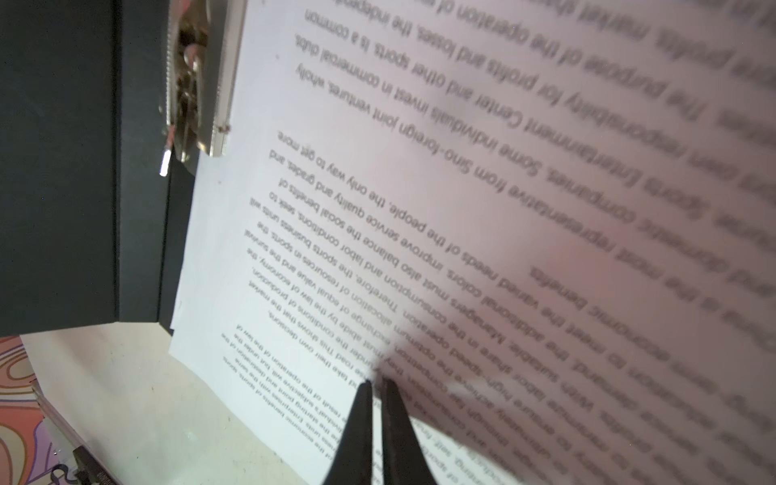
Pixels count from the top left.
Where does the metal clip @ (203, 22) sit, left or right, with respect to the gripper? Left!
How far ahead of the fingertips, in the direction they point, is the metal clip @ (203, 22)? Approximately 5.1 cm.
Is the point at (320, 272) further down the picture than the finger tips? No.
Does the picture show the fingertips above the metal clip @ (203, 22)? No.
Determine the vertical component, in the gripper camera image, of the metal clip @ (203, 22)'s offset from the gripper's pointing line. Roughly 10.8 cm up.
